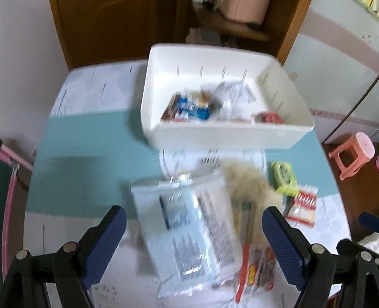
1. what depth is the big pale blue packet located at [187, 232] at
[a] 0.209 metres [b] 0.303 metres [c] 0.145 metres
a
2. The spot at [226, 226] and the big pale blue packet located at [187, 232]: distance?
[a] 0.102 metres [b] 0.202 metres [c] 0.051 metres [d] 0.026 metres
c
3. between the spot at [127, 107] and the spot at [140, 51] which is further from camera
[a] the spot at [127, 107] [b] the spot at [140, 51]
b
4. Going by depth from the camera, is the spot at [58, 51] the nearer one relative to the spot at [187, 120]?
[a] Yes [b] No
b
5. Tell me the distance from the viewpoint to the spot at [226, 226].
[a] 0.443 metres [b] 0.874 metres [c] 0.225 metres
c
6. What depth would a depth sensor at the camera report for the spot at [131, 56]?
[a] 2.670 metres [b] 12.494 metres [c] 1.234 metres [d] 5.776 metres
c
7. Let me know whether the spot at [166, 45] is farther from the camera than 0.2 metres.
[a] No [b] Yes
b
